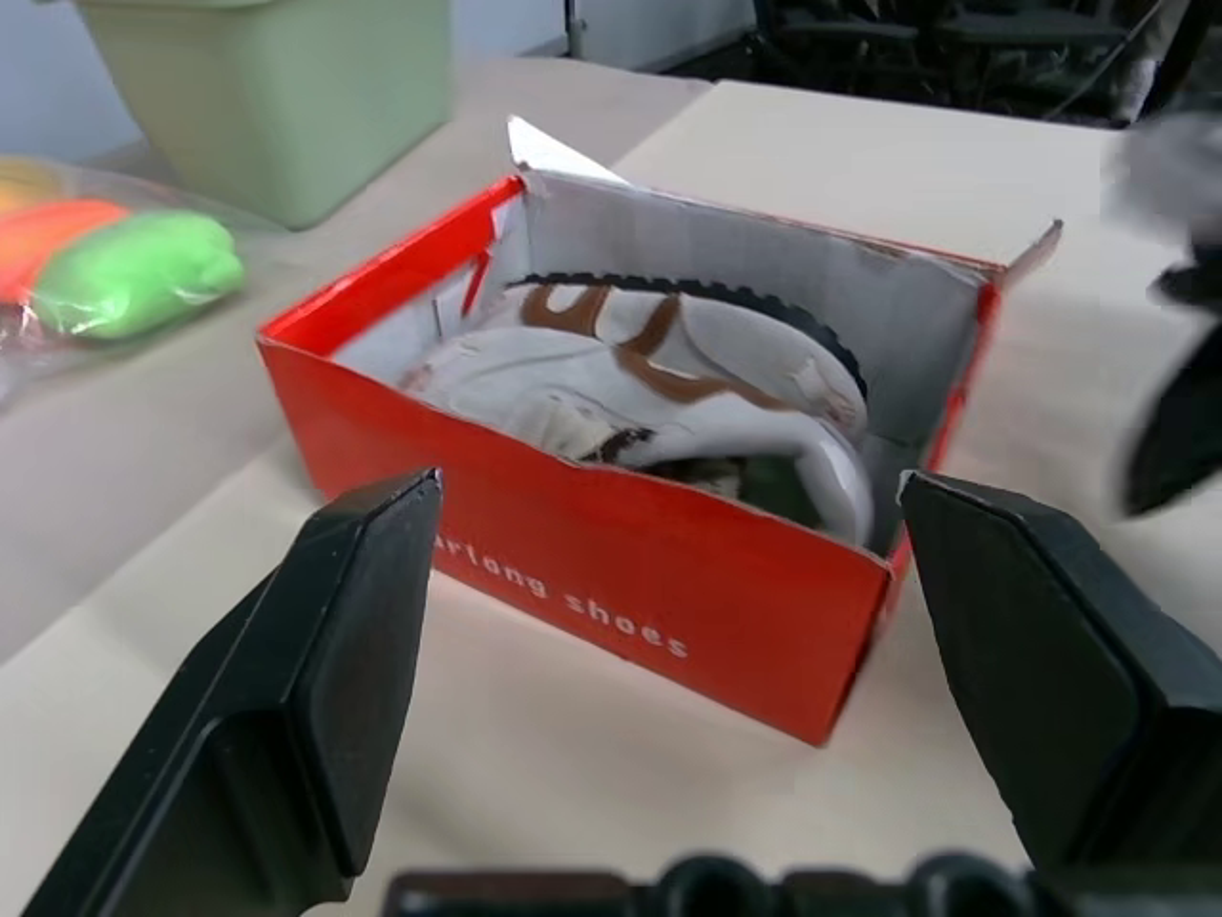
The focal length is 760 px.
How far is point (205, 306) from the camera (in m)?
0.37
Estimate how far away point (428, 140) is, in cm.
54.6
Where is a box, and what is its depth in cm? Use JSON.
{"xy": [736, 602], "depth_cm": 17.3}
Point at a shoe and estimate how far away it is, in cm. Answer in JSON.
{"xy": [583, 400], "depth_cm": 21.1}
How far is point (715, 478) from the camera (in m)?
0.20
